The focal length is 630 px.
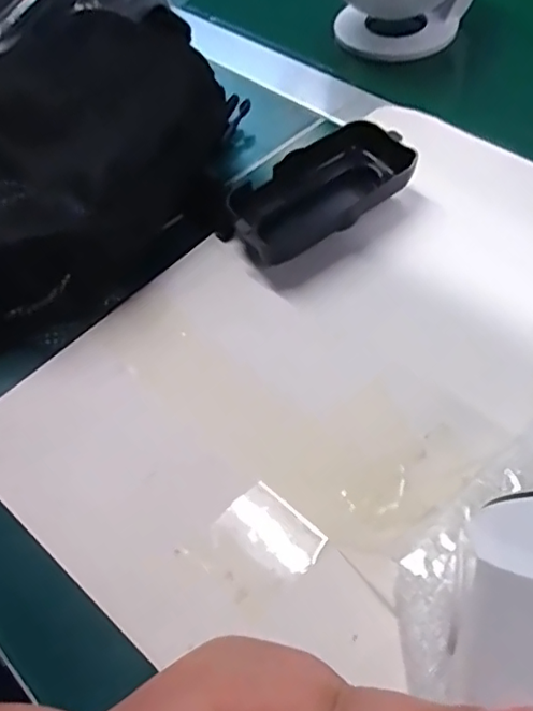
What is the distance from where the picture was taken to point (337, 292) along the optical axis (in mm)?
353

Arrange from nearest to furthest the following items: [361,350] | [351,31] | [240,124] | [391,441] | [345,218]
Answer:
[391,441]
[361,350]
[345,218]
[240,124]
[351,31]

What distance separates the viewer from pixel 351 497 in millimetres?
268

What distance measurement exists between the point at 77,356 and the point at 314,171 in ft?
0.571

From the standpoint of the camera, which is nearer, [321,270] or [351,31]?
[321,270]

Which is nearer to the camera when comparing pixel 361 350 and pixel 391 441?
pixel 391 441

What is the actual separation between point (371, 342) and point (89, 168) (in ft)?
0.570

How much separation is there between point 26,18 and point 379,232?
26.4cm

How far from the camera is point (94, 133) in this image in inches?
13.59

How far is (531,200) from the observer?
0.356 metres

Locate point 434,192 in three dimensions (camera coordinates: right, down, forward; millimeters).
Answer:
(97, -92, 372)

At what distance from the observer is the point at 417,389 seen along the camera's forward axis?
12.18 inches

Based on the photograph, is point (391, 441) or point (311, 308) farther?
point (311, 308)

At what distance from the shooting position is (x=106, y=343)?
336mm

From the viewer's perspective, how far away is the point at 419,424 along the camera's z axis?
0.291 m

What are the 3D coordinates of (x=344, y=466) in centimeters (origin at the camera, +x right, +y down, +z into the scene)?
(3.5, 5.1, 27.8)

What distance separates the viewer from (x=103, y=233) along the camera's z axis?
0.351 meters

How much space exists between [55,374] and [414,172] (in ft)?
0.760

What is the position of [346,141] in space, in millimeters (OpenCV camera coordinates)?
(47, -123, 382)

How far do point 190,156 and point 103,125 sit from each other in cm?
5.7

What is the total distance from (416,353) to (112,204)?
0.182 metres

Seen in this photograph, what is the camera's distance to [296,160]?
374 millimetres

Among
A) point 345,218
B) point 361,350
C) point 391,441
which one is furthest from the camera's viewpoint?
point 345,218
